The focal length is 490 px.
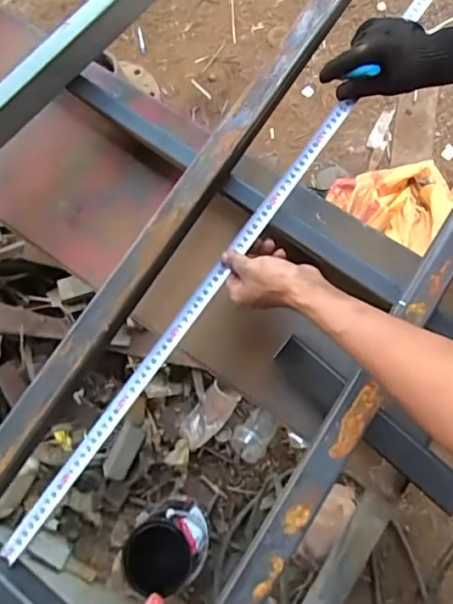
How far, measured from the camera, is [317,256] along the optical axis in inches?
24.17

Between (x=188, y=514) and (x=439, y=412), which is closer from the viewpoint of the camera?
(x=439, y=412)

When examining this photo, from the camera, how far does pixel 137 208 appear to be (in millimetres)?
762

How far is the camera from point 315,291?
504mm

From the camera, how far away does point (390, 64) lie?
1.676 feet

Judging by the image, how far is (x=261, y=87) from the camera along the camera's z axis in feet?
1.987

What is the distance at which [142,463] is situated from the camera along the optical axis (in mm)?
1452

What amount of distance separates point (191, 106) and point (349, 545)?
130.0 centimetres

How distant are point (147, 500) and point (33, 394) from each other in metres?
0.925

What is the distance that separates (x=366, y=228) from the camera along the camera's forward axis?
2.186 ft

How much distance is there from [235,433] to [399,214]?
0.712 meters

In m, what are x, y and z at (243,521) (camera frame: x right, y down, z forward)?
(0.060, 0.534, 1.404)

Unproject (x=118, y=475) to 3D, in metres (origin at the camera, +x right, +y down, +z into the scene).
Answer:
(-0.266, 0.427, 1.467)

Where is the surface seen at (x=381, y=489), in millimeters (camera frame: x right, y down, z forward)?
(199, 223, 650)

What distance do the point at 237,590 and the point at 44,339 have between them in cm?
101.3

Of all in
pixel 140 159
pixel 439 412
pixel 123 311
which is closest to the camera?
pixel 439 412

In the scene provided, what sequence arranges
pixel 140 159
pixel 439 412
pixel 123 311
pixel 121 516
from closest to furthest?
pixel 439 412 → pixel 123 311 → pixel 140 159 → pixel 121 516

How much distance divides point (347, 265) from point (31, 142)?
0.502 metres

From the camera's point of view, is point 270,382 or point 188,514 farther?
point 188,514

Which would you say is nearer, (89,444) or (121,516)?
(89,444)

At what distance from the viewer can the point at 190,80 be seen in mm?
1540

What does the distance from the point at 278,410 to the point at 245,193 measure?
0.944ft

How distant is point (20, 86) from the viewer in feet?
2.143
